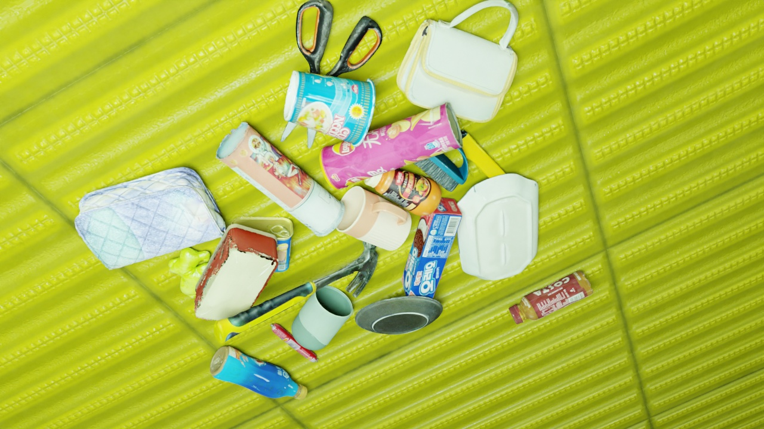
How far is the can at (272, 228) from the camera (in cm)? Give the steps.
Opposite edges: (240, 217), (286, 270)
True size across the view ≈ 12.0 cm
Size in the image = sqrt((286 - 240)^2 + (270 - 217)^2) = 70 px
Focal length ≈ 550 px
Depth = focal length * true size / size in the image = 550 * 12.0 / 70 = 94.3 cm
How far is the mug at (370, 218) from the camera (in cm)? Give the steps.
Opposite edges: (341, 200), (410, 231)
True size across the view ≈ 12.7 cm
Size in the image = sqrt((410 - 341)^2 + (231 - 200)^2) = 76 px
Depth = focal length * true size / size in the image = 550 * 12.7 / 76 = 91.9 cm
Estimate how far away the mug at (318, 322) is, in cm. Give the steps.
Opposite edges: (342, 291), (299, 343)
True size across the view ≈ 13.1 cm
Size in the image = sqrt((342 - 299)^2 + (343 - 291)^2) = 67 px
Depth = focal length * true size / size in the image = 550 * 13.1 / 67 = 107.5 cm
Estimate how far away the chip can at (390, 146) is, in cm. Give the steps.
Opposite edges: (323, 169), (457, 122)
True size across the view ≈ 21.6 cm
Size in the image = sqrt((457 - 323)^2 + (169 - 122)^2) = 142 px
Depth = focal length * true size / size in the image = 550 * 21.6 / 142 = 83.7 cm
